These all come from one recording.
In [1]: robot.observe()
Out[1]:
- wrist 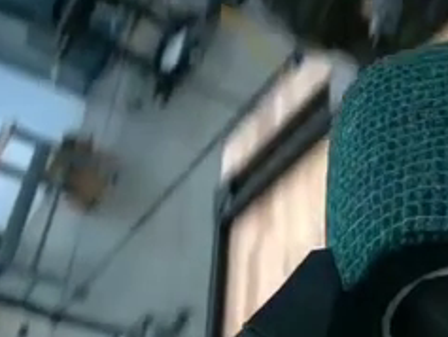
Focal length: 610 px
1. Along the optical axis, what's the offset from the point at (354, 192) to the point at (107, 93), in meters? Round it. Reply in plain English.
The distance from the camera to the point at (107, 93) exceeds that to the point at (354, 192) by 5.0 m.
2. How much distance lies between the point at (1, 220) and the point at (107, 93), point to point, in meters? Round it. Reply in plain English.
The distance from the point at (1, 220) to the point at (107, 93) is 1.3 m.
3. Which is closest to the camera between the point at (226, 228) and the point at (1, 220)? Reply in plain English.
Weighing the point at (226, 228) against the point at (1, 220) for camera distance, the nearer is the point at (226, 228).
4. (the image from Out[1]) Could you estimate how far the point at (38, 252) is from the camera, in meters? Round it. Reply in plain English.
The point at (38, 252) sits 4.5 m from the camera.
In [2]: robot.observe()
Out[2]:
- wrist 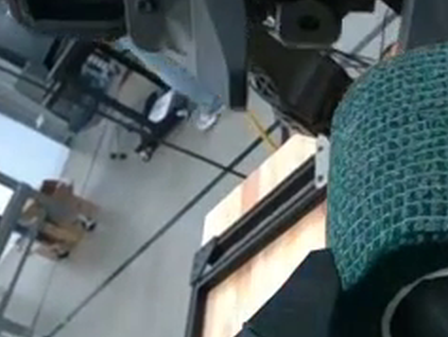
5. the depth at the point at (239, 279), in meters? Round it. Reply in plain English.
The distance from the camera to the point at (239, 279) comes out to 0.9 m.
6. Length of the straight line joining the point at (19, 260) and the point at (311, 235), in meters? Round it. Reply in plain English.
The 3D distance between the point at (19, 260) and the point at (311, 235) comes to 4.2 m.
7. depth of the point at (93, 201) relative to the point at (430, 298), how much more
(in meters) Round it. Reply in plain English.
The point at (93, 201) is farther from the camera than the point at (430, 298) by 5.2 m.
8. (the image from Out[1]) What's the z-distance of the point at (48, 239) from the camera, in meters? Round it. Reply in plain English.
The point at (48, 239) is at a depth of 4.5 m.
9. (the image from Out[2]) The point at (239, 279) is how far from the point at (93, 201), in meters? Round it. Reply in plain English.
Taking depth into account, the point at (93, 201) and the point at (239, 279) are 4.6 m apart.
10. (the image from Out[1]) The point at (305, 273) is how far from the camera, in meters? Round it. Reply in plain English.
As far as I can tell, the point at (305, 273) is 0.1 m from the camera.
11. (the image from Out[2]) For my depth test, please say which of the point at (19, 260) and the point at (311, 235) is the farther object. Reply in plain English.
Between the point at (19, 260) and the point at (311, 235), the object deeper in the scene is the point at (19, 260).
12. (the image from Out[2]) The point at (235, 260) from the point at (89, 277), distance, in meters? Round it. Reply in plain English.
The distance from the point at (235, 260) to the point at (89, 277) is 3.8 m.
